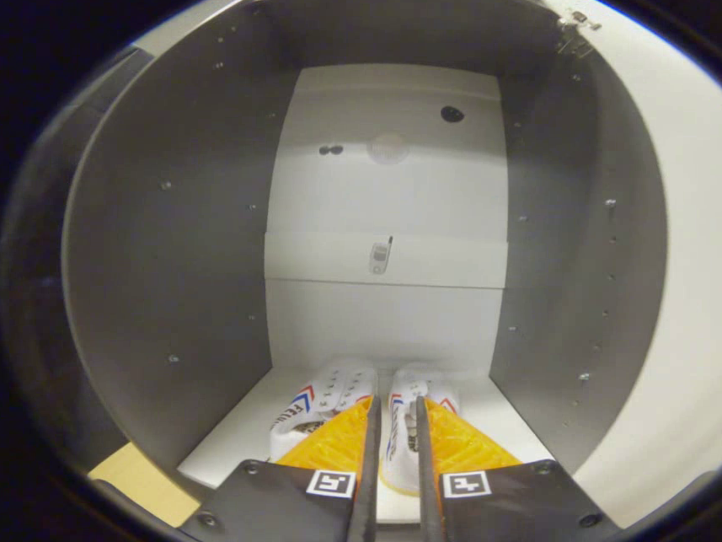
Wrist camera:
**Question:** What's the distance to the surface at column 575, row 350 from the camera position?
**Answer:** Approximately 19.1 cm.

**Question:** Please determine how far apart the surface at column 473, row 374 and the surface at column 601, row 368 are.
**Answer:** Approximately 27.1 cm.

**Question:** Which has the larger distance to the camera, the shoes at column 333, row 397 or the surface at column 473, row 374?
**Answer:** The surface at column 473, row 374.

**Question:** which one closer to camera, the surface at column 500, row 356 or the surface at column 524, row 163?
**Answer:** The surface at column 524, row 163.

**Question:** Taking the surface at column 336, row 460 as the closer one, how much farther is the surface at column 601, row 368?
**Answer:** Approximately 6.6 cm.

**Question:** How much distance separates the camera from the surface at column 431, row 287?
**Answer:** Approximately 39.9 cm.

